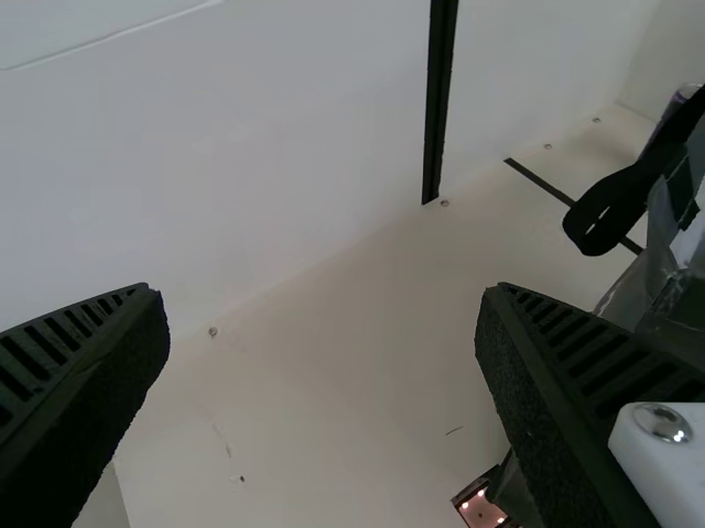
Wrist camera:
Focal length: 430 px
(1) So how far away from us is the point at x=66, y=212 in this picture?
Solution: 0.422 meters.
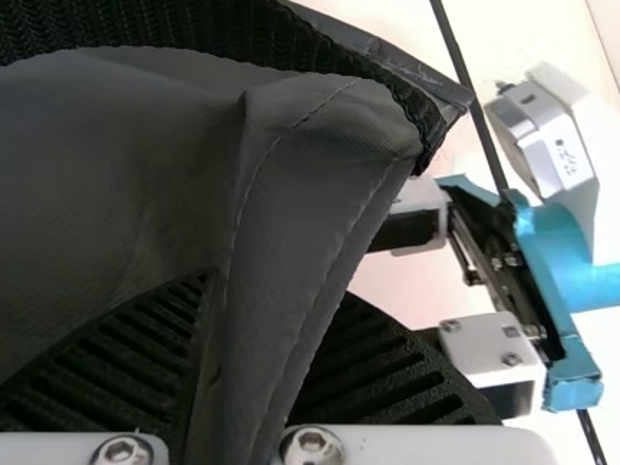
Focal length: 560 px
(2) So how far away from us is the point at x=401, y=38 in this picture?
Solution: 0.513 meters.
